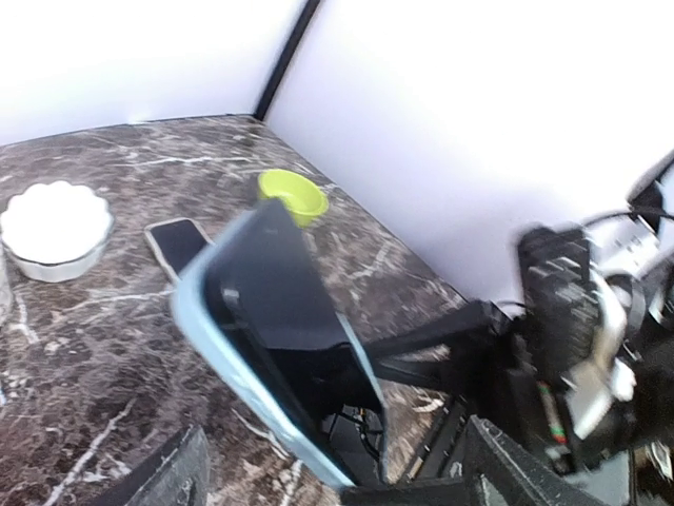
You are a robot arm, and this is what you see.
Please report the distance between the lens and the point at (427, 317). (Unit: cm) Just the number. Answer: 58
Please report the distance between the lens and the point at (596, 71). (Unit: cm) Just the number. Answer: 46
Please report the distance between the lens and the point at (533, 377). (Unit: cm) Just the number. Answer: 14
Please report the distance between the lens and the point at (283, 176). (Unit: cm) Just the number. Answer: 60
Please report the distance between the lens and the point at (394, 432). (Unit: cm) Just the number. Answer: 39
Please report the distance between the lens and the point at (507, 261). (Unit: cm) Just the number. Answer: 68
